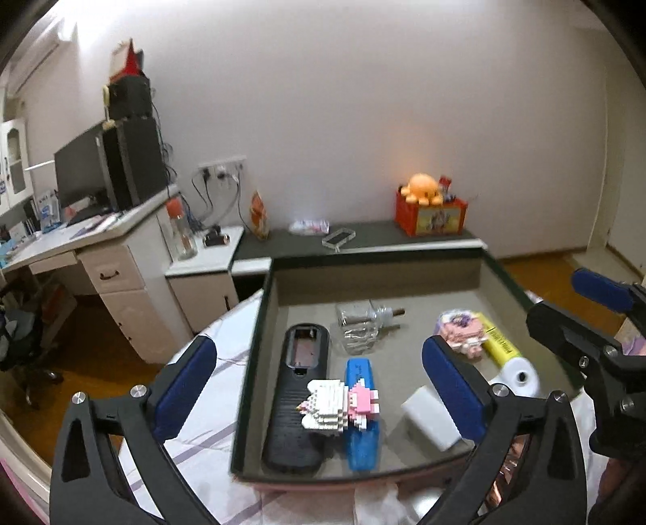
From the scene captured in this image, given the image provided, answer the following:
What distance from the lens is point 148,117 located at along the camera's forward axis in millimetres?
761

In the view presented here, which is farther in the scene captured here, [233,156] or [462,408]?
[233,156]

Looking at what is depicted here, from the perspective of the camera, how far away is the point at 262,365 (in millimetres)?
190

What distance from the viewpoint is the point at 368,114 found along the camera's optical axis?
973mm

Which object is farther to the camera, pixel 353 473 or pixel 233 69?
pixel 233 69

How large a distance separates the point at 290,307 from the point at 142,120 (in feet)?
3.452

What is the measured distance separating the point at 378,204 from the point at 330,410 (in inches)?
46.75

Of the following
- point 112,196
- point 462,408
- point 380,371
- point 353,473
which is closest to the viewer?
point 462,408

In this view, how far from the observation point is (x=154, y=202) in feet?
2.706

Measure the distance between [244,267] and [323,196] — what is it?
1.687 feet

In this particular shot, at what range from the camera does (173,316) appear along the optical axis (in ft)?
3.040

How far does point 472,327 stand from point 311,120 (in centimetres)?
106.1

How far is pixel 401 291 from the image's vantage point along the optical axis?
29.2 cm

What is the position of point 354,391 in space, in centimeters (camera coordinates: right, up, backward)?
(2.6, -8.9, -15.8)

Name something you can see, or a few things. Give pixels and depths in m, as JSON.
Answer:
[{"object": "dark-rimmed tray", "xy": [258, 323], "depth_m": 0.199}, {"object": "blue case", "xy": [363, 450], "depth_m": 0.134}]

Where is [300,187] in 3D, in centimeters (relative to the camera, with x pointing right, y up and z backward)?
(-8.0, 37.0, -113.9)

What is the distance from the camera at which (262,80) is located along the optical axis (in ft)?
2.787

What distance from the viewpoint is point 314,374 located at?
7.66 inches
